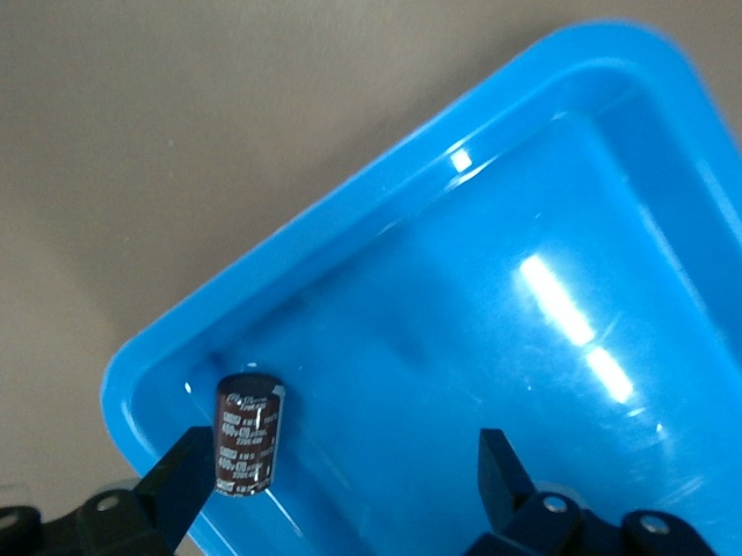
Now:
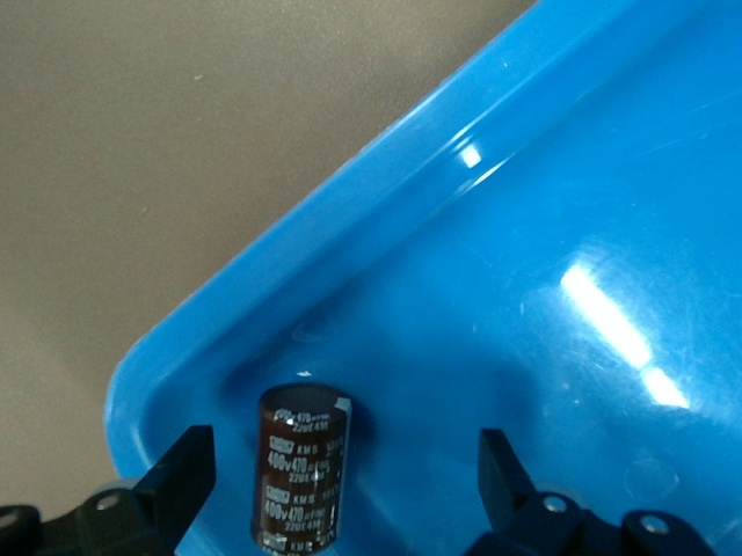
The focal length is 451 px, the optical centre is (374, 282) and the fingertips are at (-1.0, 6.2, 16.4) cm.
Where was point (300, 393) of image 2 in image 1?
[248, 381]
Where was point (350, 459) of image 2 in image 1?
[282, 429]
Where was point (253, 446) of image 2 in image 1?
[211, 417]
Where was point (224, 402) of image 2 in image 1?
[190, 385]
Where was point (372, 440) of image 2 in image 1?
[301, 415]
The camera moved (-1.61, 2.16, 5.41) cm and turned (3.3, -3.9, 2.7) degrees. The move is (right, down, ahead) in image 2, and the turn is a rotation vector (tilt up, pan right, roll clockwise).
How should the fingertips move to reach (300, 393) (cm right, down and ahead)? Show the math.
Same point in image 1: (248, 381)
Lens distortion: small
With the camera's turn undone = (248, 381) rotated by (-3.3, 3.9, -2.7) degrees = (284, 412)
Disparity in y = 412 - 393 = 19 px
Pixels from centre = 412 - 282 = 130 px
Depth = (focal length × move down - pixels from centre × move ahead) / disparity = (451 × 2.16 - 130 × 5.41) / 19 = (974.16 - 703.3) / 19 = 270.86 / 19 = 14.3 cm
Right of the camera = (x - centre x) × depth / focal length = (300 - 374) × 14.3 / 451 = -2.3 cm
Down from the camera = (y - centre y) × depth / focal length = (393 - 282) × 14.3 / 451 = 3.5 cm
From the fingertips = (right, down, depth) - fingertips = (-2.3, 3.5, 14.3) - (-1.0, 6.2, 16.4) = (-1.3, -2.7, -2.1) cm
Between the fingers? no
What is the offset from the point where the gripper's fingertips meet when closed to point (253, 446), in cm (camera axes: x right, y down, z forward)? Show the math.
Same point in image 1: (211, 417)
Lens distortion: small
With the camera's turn undone = (211, 417) rotated by (-3.3, 3.9, -2.7) degrees = (249, 449)
Disparity in x = 249 - 253 = -4 px, too small to triangulate
Depth ≈ 15.7 cm
Right of the camera = (x - centre x) × depth / focal length = (253 - 374) × 15.7 / 451 = -4.2 cm
Down from the camera = (y - centre y) × depth / focal length = (446 - 282) × 15.7 / 451 = 5.7 cm
From the fingertips = (right, down, depth) - fingertips = (-4.2, 5.7, 15.7) - (-1.0, 6.2, 16.4) = (-3.2, -0.5, -0.7) cm
Between the fingers? maybe
